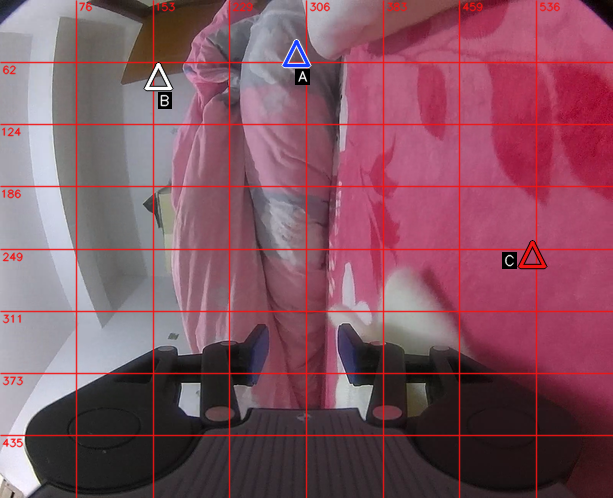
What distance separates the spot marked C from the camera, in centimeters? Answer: Around 7.0 centimetres
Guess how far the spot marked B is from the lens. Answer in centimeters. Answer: Around 163.7 centimetres
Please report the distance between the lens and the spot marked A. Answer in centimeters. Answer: Around 39.0 centimetres
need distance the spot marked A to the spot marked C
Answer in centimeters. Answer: Around 48.5 centimetres
